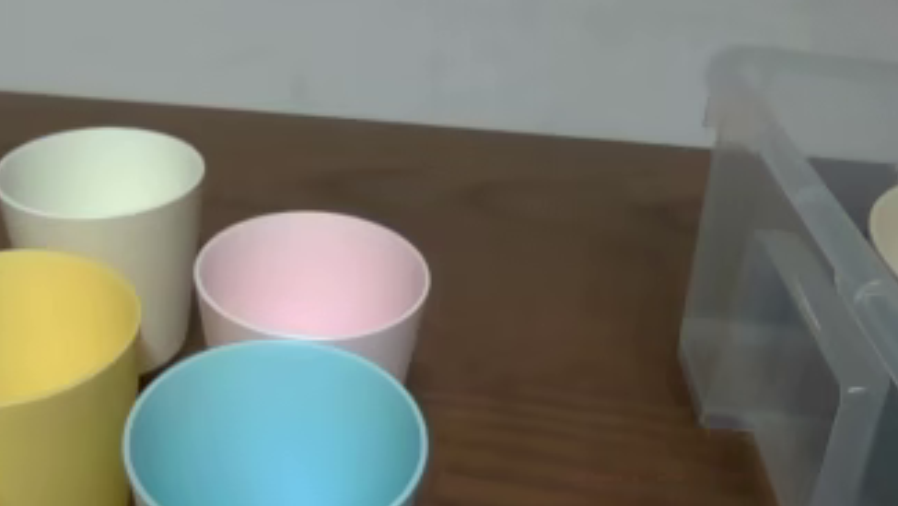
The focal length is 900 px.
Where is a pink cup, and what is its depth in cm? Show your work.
Position in the image: (305, 275)
Edge pixels: (198, 265), (421, 305)
Span in the image = sqrt((421 - 198)^2 + (305 - 265)^2) = 227 px
Physical span ≈ 7.6 cm
Depth = focal length * physical span / span in the image = 900 * 7.6 / 227 = 30.1 cm
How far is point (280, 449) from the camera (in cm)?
27.5
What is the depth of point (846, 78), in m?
0.36
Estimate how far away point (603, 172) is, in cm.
57.4
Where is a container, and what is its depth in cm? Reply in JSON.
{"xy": [852, 114], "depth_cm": 37.2}
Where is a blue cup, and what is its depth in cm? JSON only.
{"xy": [274, 432], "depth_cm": 27.3}
